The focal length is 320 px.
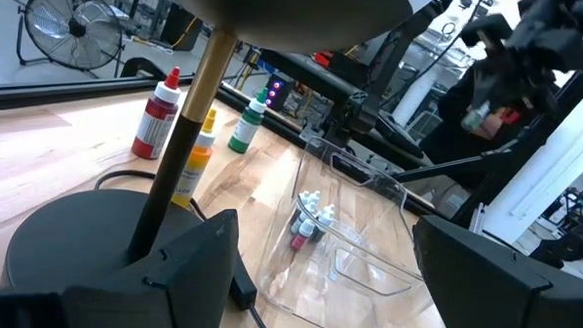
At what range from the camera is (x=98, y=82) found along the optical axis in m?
0.523

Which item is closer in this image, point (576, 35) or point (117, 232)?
point (117, 232)

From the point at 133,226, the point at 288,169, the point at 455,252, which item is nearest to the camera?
the point at 455,252

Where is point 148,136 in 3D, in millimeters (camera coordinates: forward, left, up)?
(411, 184, 36)

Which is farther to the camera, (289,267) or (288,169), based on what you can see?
(288,169)

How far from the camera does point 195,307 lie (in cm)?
7.2

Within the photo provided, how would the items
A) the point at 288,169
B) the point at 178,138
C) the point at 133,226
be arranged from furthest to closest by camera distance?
the point at 288,169
the point at 133,226
the point at 178,138

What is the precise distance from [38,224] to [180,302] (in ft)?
0.748

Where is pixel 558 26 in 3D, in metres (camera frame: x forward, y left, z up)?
(0.411, -0.357, 0.183)

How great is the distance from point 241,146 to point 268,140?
4.73 inches

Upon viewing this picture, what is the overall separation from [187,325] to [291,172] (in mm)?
552

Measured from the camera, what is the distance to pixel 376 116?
2.306 ft

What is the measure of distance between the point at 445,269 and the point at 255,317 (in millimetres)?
222

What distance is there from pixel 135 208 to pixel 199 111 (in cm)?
14.3

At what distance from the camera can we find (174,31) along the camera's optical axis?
3.135 metres

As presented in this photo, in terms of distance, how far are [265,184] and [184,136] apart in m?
0.334

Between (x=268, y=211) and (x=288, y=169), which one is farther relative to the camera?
(x=288, y=169)

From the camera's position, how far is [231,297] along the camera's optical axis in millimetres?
283

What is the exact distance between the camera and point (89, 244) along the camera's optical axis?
23.2 cm

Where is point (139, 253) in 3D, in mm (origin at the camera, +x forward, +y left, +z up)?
(231, 111, -65)

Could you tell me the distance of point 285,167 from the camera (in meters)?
0.622

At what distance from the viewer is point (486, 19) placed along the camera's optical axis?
43.0 cm

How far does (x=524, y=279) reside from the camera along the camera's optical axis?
0.201 feet
